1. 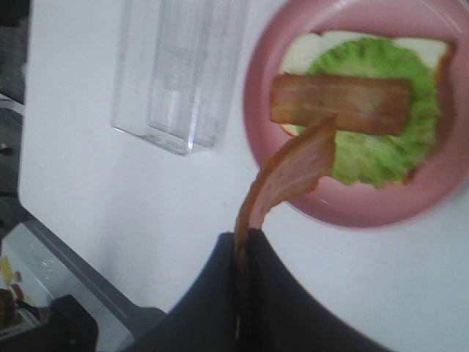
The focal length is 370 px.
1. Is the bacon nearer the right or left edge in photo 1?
right
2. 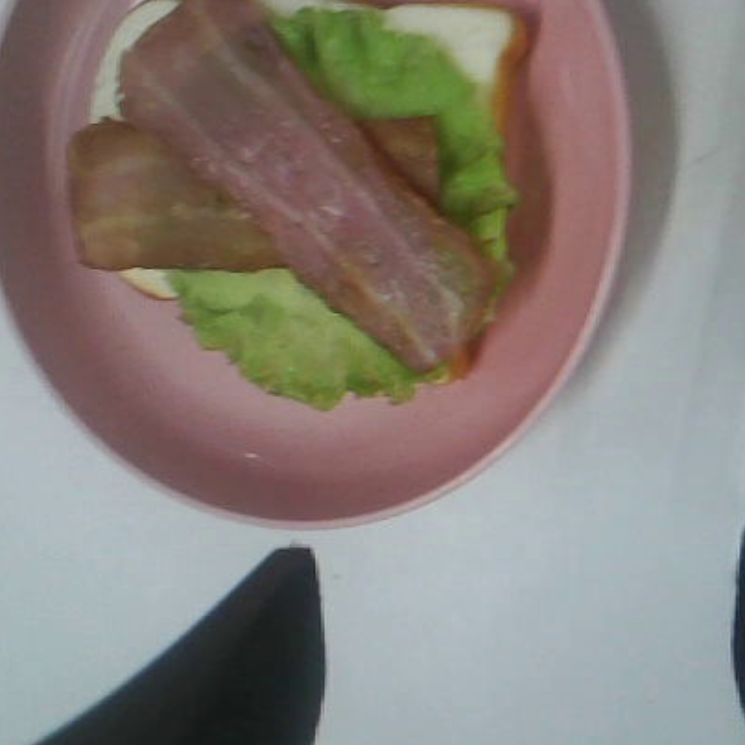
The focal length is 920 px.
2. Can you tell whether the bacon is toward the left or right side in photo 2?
left
